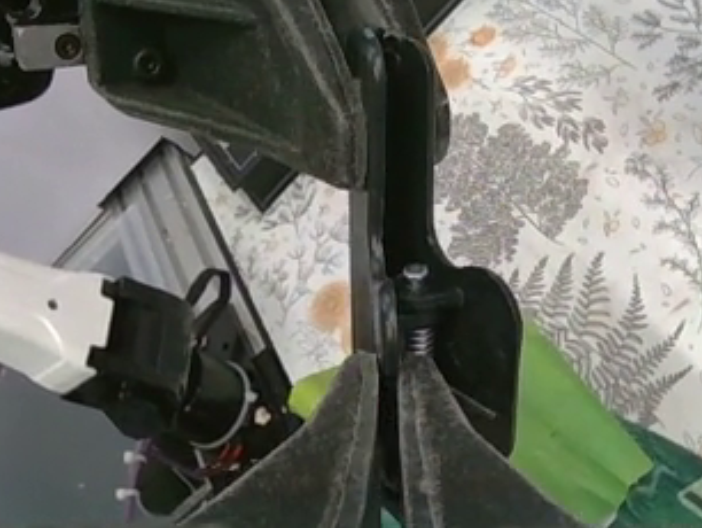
Is pixel (214, 416) nearer to the point the photo was taken from than pixel (285, 35)? Answer yes or no. no
Distance of pixel (347, 37) relative to pixel (285, 35)? Round it. 1 cm
Next: pixel (347, 37) or pixel (49, 437), which is closer to the camera? pixel (347, 37)
What's the distance from my viewpoint to pixel (664, 210)? Round it. 54 cm
Is pixel (430, 120) in front of pixel (528, 441), as seen from the camera? Answer yes or no. yes
How far would I have to move to get from pixel (430, 120) to pixel (528, 441) in a straight line? Round it. 24 cm
Length of the straight line joining pixel (664, 210) and pixel (49, 437)? Round it. 55 cm
